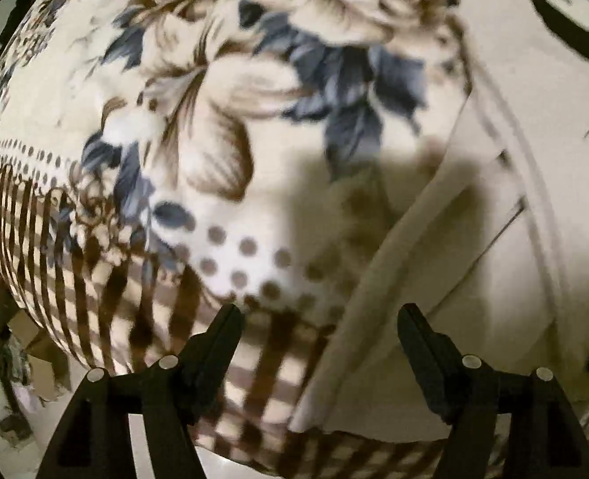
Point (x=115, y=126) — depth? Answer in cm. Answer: 17.8 centimetres
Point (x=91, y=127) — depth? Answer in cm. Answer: 18.2 centimetres
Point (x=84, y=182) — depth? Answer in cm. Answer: 18.3 centimetres
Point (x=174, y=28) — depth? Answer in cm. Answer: 17.0 centimetres
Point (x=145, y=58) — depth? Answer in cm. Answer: 17.4 centimetres
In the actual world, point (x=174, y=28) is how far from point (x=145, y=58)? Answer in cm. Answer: 3.6 centimetres
